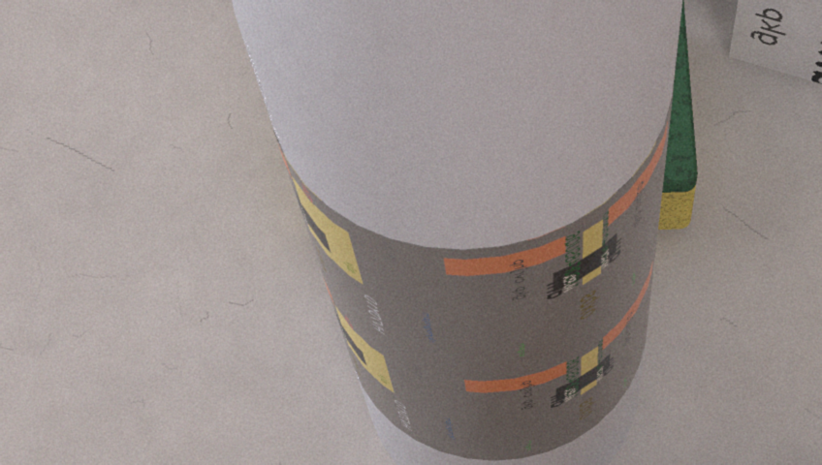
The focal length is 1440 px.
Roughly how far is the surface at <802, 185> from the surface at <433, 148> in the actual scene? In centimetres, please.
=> 22.6
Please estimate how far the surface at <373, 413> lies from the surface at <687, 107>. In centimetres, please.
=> 12.4
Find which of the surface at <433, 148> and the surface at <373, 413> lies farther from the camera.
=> surface at <373, 413>
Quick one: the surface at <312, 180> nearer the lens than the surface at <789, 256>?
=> Yep.
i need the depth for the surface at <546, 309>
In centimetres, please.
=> 27.8
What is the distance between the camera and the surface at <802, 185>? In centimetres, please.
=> 42.1
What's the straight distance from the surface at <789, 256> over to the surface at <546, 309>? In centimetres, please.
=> 15.6
